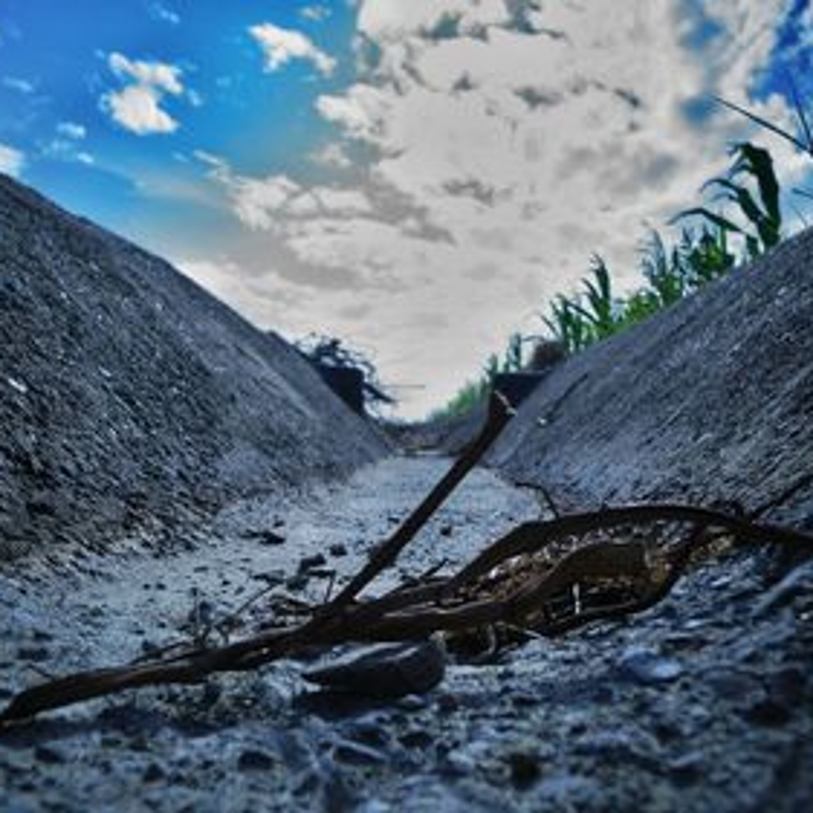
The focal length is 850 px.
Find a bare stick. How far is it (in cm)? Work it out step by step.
Pixel: (426, 504)
Opposite edges: (331, 614), (507, 403)
Apparent size = sqrt((507 - 331)^2 + (614 - 403)^2) = 275 px
Physical size: about 8.6 cm
Distance from the camera = focal length * physical size / apparent size = 850 * 8.6 / 275 = 26.6 cm
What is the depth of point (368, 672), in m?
0.29
